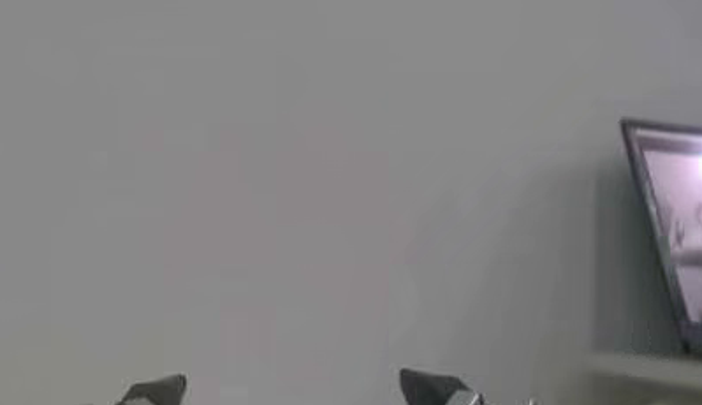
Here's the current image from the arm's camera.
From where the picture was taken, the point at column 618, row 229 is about 76.1 cm away.
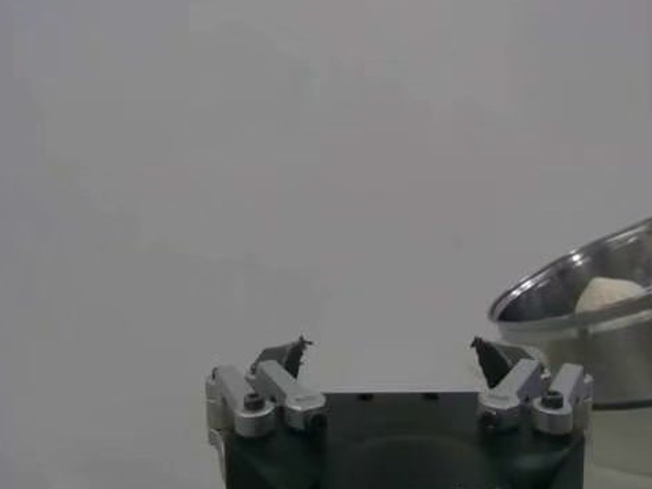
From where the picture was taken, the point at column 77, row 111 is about 63.3 cm away.
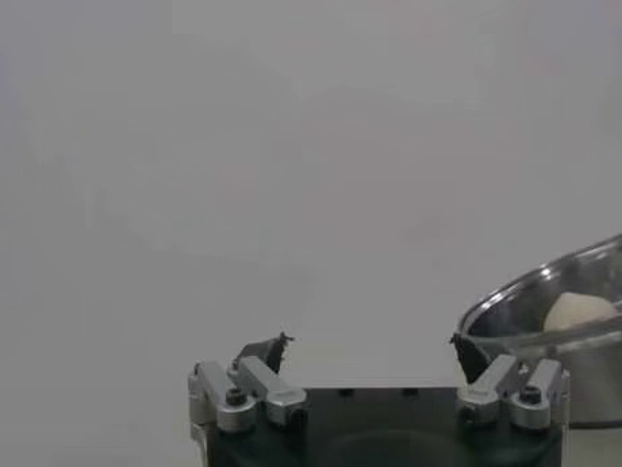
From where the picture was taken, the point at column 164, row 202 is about 63.5 cm away.
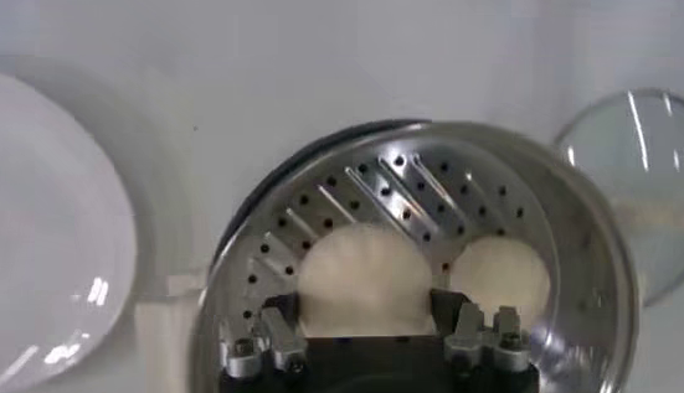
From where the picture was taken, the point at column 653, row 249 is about 52.2 cm away.
